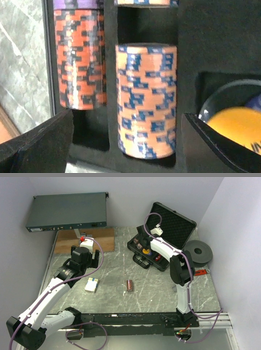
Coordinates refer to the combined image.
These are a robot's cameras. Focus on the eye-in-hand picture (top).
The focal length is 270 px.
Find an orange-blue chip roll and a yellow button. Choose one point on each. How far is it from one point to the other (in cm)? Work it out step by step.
Orange-blue chip roll: pixel (145, 99), depth ≈ 15.7 cm
Yellow button: pixel (247, 134), depth ≈ 14.7 cm
Gap across the image ≈ 5.9 cm
Depth gap = 15.7 - 14.7 = 1.0 cm
Total distance = √(gap across the image² + depth gap²) = √(5.9² + 1.0²) = 6.0 cm
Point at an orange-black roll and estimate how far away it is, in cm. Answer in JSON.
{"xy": [81, 57], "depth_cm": 17.8}
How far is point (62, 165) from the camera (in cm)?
12.8
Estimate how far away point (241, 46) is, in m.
0.141
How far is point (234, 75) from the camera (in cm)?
15.4
